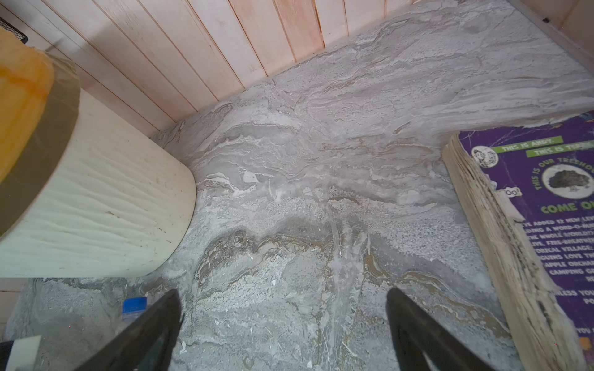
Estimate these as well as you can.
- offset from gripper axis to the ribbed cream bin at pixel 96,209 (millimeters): 218 to the left; 50 down
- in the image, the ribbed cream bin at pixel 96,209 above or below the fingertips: above
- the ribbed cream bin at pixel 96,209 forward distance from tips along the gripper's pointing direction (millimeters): 147
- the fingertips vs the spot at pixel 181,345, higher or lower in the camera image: higher
